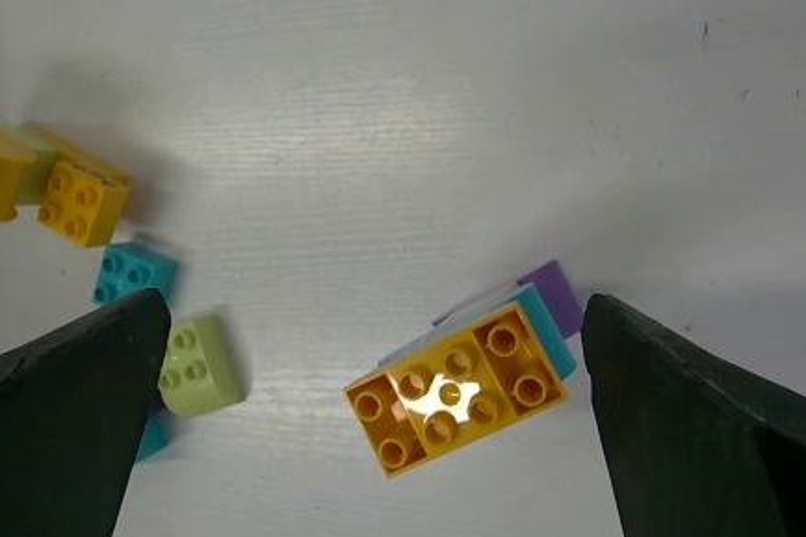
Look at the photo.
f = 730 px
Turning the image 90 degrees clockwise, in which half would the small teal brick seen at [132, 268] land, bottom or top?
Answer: top
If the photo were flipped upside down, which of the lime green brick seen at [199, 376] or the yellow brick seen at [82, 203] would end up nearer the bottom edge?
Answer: the yellow brick
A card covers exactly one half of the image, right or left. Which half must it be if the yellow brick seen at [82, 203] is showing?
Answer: right
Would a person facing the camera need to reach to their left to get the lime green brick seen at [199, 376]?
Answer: no
